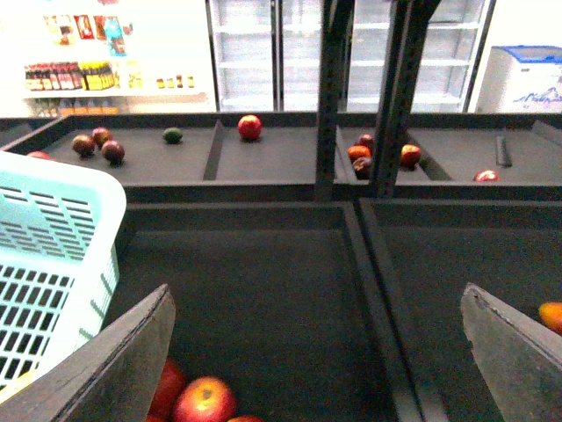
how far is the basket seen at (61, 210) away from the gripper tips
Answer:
Around 36.1 centimetres
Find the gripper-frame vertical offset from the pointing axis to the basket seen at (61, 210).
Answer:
11.0 centimetres down
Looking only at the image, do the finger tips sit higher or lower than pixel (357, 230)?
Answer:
Lower
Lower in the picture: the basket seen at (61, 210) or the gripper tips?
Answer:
The gripper tips
